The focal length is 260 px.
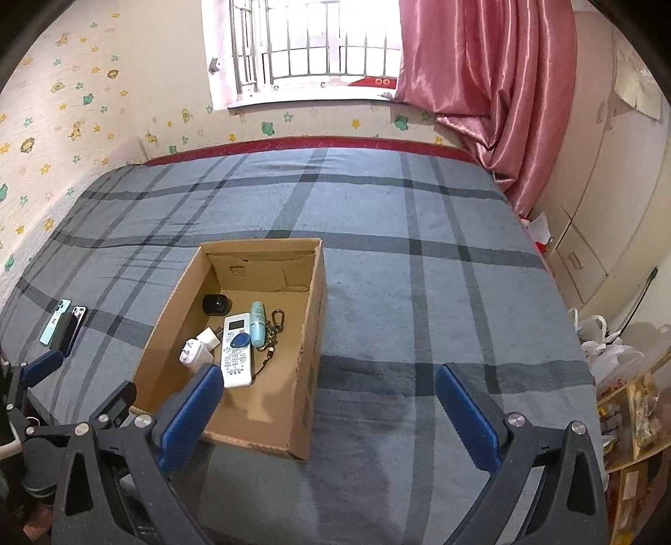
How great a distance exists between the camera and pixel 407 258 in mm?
513

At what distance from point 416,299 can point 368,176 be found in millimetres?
485

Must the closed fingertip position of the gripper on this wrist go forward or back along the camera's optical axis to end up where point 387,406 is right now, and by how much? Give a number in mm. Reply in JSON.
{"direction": "forward", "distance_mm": 194}

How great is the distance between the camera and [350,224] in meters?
0.59

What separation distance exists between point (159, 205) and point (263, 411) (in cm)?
81.6

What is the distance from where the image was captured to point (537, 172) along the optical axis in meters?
0.91

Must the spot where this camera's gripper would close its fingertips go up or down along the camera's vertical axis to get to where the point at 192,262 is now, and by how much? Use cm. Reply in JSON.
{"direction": "up", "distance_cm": 8.4}

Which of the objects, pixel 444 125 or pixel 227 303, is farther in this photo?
pixel 444 125

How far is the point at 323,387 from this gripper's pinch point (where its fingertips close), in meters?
0.24

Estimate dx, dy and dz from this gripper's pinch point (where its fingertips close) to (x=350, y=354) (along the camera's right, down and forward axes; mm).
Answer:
(27, 58, 252)

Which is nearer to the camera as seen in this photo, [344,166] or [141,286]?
[141,286]

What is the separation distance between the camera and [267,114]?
43.43 inches

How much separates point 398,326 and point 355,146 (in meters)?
1.03

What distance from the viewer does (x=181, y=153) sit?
1.27 m

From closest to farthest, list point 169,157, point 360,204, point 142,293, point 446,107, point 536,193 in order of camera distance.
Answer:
1. point 142,293
2. point 360,204
3. point 446,107
4. point 536,193
5. point 169,157

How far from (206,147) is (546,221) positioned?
2.02 meters

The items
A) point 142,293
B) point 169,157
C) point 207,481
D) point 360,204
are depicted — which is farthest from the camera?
point 169,157

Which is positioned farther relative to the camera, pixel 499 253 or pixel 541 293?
pixel 499 253

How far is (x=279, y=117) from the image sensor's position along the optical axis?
1113mm

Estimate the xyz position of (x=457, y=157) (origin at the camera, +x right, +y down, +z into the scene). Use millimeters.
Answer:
(634, -674, 1059)

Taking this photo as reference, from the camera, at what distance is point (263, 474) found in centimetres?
26.1

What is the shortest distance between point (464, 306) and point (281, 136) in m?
1.27

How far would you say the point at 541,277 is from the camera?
45.2 centimetres

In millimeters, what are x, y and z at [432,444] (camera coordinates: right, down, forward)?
(134, 203, 280)

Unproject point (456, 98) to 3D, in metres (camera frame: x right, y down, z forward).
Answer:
(0.569, -0.879, 0.828)

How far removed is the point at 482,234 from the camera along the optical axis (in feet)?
1.84

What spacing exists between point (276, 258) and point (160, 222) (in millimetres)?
546
